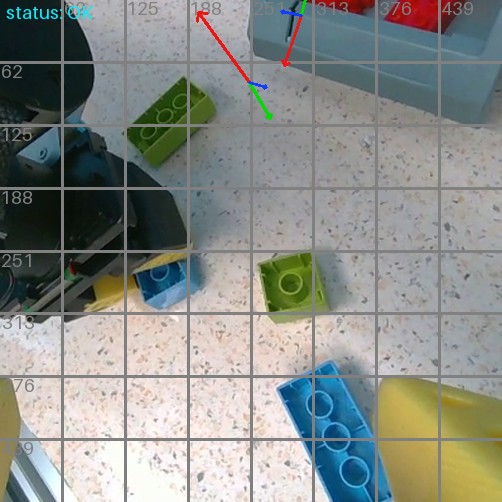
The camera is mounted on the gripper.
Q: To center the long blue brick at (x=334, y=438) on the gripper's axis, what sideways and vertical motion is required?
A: 68 mm to the right, 125 mm down
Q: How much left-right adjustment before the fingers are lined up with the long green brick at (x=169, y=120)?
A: 15 mm to the left
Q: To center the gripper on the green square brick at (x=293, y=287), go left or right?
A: right
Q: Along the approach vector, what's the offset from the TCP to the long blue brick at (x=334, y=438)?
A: 95 mm
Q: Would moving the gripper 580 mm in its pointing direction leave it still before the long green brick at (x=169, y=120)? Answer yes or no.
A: no
